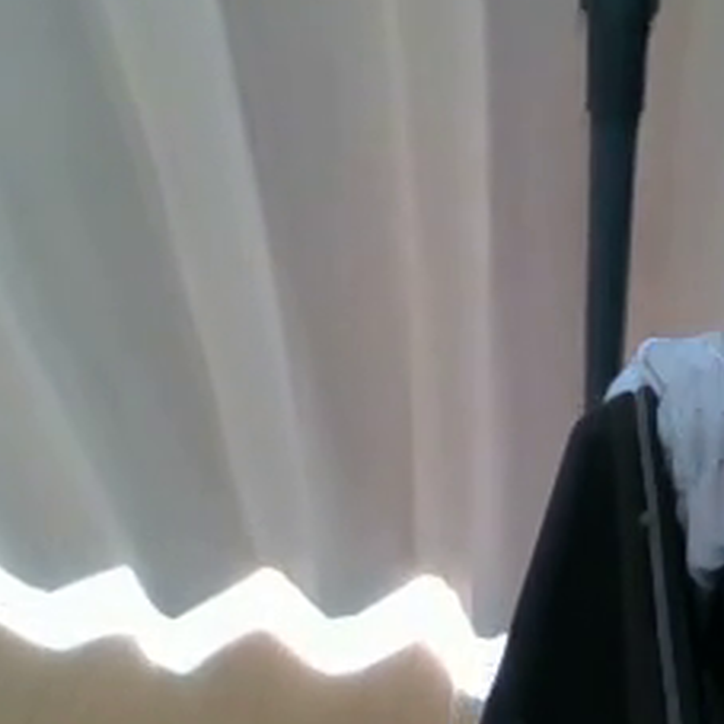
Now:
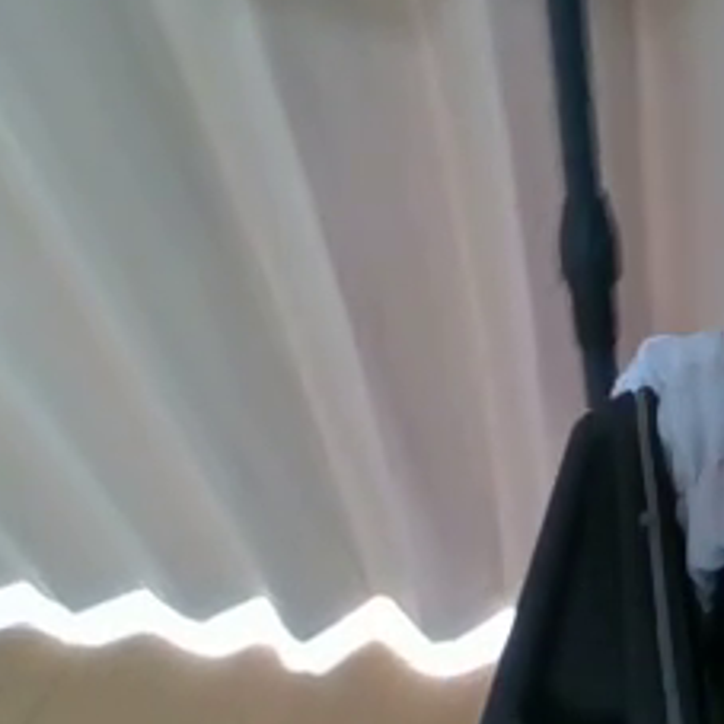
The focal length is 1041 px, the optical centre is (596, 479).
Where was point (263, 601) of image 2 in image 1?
[126, 570]
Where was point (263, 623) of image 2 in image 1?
[123, 595]
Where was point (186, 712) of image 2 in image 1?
[24, 702]
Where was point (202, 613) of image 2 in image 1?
[50, 583]
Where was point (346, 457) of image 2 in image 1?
[239, 383]
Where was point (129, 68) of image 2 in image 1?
out of view
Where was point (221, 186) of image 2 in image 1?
[108, 8]
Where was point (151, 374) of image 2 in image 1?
[3, 261]
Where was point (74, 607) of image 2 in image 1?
out of view
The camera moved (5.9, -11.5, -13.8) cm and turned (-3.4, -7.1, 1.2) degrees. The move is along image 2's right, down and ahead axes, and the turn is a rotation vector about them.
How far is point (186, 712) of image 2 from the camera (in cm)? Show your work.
Match in image 1: (24, 702)
Lens distortion: small
Corrected for the turn = (24, 702) rotated by (3.4, 7.1, -1.2) degrees = (191, 637)
Disparity in y = 637 − 712 = -75 px
Pixels from centre = 637 − 479 = 158 px
Depth = (focal length × move down − pixels from centre × move ahead) ÷ disparity = (1041 × (-11.5) − 158 × (-13.8)) ÷ (-75) = (-11971.5 − (-2180.4)) ÷ (-75) = -9791.1 ÷ (-75) = 130.5 cm
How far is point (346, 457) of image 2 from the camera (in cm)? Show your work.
Match in image 1: (239, 383)
Lens distortion: small
Corrected for the turn = (239, 383) rotated by (3.4, 7.1, -1.2) degrees = (374, 331)
Disparity in y = 331 − 457 = -126 px
Pixels from centre = 331 − 479 = -148 px
Depth = (focal length × move down − pixels from centre × move ahead) ÷ disparity = (1041 × (-11.5) − (-148) × (-13.8)) ÷ (-126) = (-11971.5 − 2042.4) ÷ (-126) = -14013.9 ÷ (-126) = 111.2 cm
